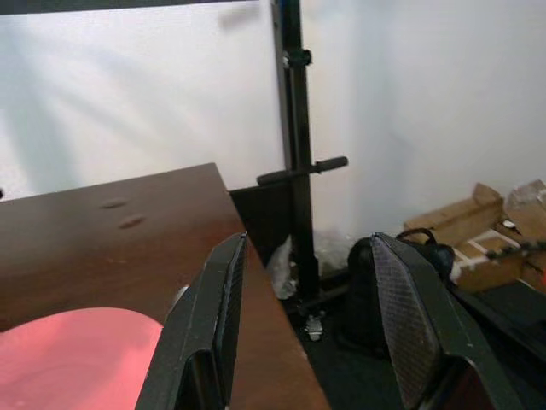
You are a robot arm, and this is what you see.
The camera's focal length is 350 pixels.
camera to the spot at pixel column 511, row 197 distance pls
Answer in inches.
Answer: 45.4 in
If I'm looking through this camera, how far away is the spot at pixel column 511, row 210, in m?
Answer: 1.106 m
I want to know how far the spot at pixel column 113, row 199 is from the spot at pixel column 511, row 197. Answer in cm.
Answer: 120.5 cm
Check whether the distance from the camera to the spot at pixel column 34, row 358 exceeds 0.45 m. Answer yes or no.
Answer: no
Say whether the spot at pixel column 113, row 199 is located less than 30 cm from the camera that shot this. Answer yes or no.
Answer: no
